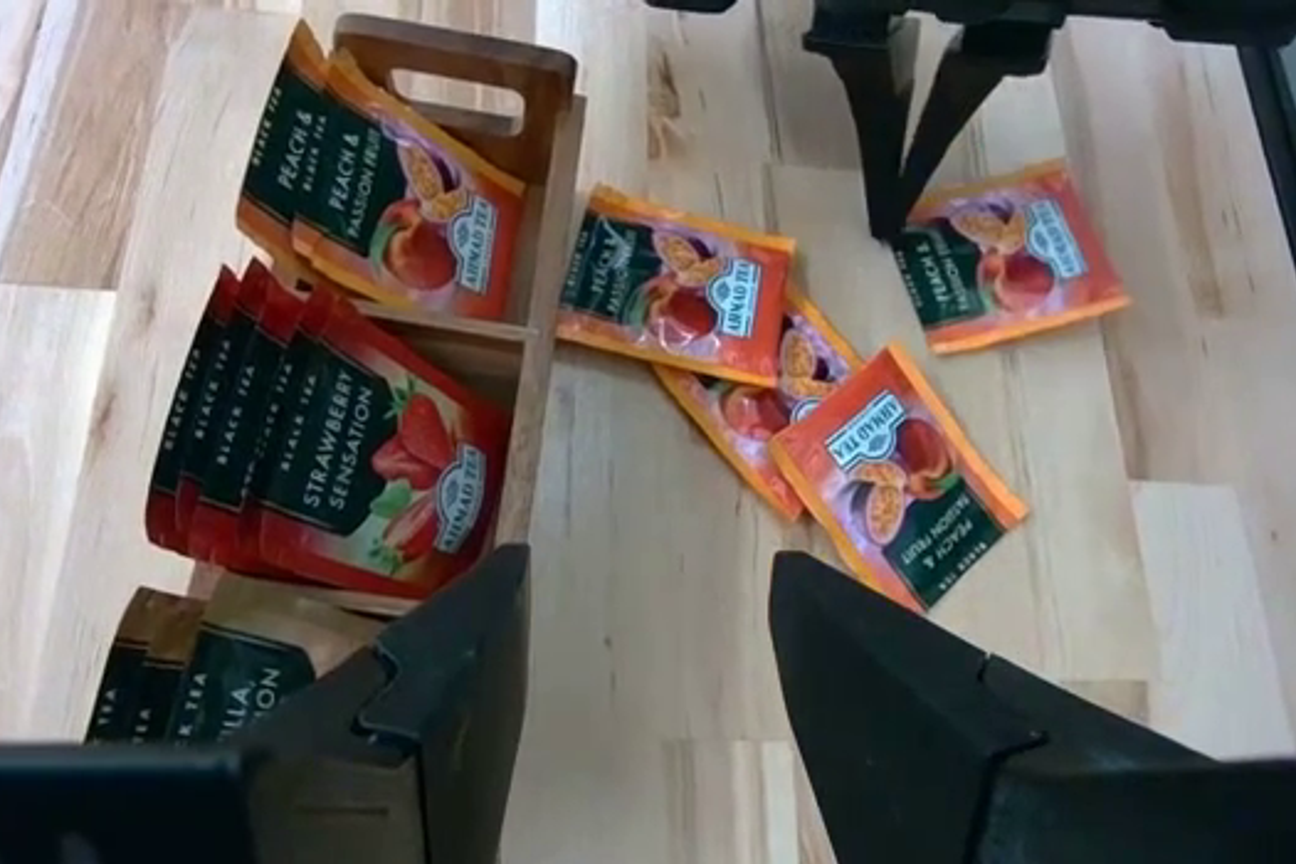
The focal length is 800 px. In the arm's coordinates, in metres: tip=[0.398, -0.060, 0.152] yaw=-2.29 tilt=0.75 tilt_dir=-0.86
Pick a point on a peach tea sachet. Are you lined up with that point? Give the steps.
Peach tea sachet: pixel (899, 490)
Going straight down, the gripper lands at: (571, 694)
Offset right in the picture: about 0.107 m
Offset up in the picture: about 0.066 m
Picture right, in the arm's axes = (cos(yaw), sin(yaw)) = (cos(-2.29), sin(-2.29)) = (-0.659, -0.752)
Picture up, in the arm's axes = (-sin(yaw), cos(yaw)) = (0.752, -0.659)
Move = offset right * picture right + offset up * picture up = 0.107 * (-0.659, -0.752) + 0.066 * (0.752, -0.659) = (-0.021, -0.124) m
New position = tip + move = (0.398, -0.060) + (-0.021, -0.124) = (0.377, -0.184) m
Distance to move = sqrt((-0.021)^2 + (-0.124)^2) = 0.126 m
Lined up (within 0.02 m)? 0.126 >= 0.02, so no
